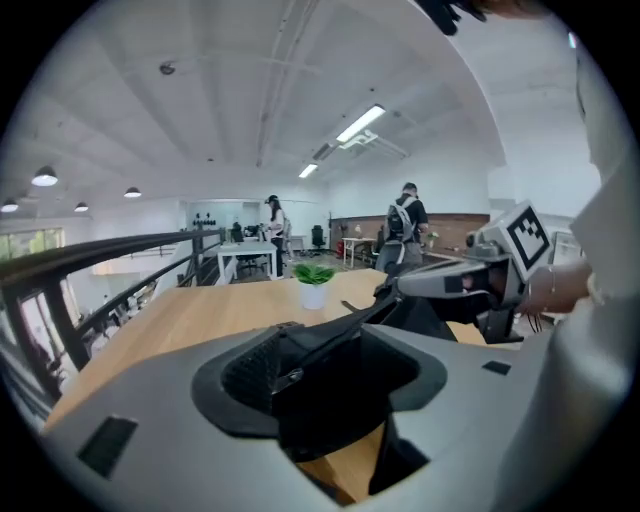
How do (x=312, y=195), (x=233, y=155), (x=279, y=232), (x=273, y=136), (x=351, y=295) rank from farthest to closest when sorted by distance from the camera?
(x=312, y=195) → (x=233, y=155) → (x=273, y=136) → (x=279, y=232) → (x=351, y=295)

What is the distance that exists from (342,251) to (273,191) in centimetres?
346.6

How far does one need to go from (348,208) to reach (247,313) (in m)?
4.78

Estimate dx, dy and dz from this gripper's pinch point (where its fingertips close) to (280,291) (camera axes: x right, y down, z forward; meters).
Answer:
(-0.177, 0.104, 0.505)

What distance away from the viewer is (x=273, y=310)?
0.47 meters

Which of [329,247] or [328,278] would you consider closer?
[328,278]

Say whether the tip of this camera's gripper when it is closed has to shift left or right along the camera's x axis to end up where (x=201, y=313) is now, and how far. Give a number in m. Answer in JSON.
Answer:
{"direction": "left", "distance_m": 0.400}

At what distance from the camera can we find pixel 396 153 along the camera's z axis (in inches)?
106.85

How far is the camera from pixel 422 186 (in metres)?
2.59

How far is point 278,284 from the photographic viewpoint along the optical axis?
27.45 inches

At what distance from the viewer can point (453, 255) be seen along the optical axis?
222.8cm

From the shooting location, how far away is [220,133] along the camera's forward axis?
9.482ft

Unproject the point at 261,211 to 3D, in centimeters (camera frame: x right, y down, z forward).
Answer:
(-224.2, -163.4, 541.4)

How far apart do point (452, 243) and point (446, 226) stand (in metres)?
0.34

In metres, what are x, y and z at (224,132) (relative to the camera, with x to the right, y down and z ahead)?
(-2.492, -3.174, 2.884)

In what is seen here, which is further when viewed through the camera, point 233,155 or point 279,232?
point 233,155

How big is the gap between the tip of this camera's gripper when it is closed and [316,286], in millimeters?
343

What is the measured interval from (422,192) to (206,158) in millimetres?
6507

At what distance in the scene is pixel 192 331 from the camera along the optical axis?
12.28 inches

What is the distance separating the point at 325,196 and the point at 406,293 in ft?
20.23

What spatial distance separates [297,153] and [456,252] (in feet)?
15.89

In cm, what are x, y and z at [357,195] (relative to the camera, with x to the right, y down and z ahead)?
(112.8, -179.7, 435.5)

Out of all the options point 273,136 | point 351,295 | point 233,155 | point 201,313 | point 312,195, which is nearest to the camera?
point 201,313

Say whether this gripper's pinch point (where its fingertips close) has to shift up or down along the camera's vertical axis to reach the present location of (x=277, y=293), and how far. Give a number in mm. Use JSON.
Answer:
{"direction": "down", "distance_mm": 108}

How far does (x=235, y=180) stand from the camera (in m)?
4.84

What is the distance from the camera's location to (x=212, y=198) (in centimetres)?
464.8

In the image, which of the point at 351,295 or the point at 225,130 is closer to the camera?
the point at 351,295
